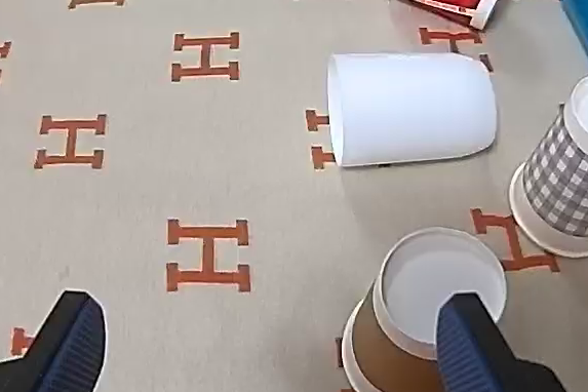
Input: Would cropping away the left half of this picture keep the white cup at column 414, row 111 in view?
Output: yes
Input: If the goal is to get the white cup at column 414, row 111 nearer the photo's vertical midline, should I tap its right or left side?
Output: right
